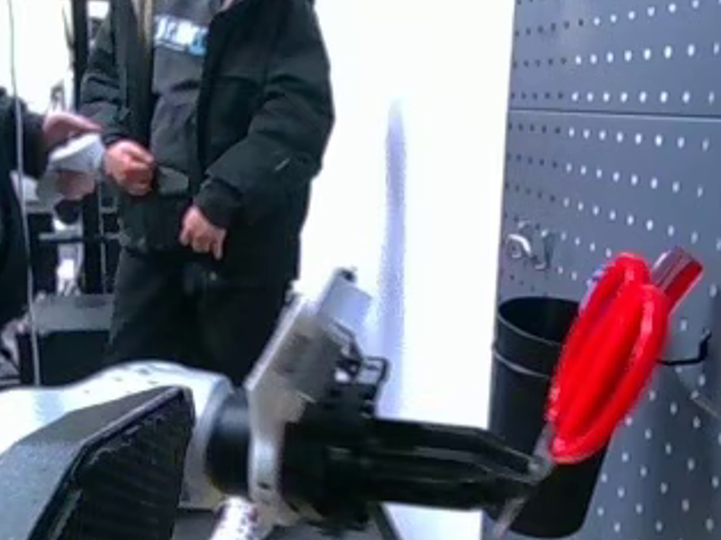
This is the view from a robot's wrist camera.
what depth is pixel [396, 456] at
Report lengths in metres. Number only.

0.387

Camera distance of pixel [712, 311] (metres)? Number only.

0.452

How far away does pixel [515, 26] sit from the point where this was shot (metres)? Number only.

0.733

depth from camera for pixel [676, 325]
Report lengths in metres. Number only.

0.481

